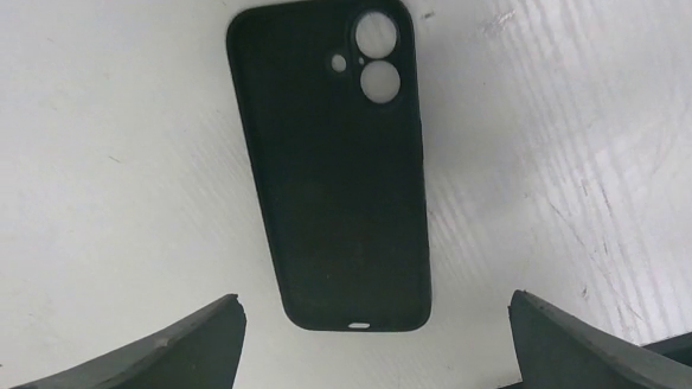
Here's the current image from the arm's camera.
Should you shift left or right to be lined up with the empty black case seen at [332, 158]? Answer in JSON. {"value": "left"}
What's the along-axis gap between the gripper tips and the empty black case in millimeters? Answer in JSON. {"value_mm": 77}
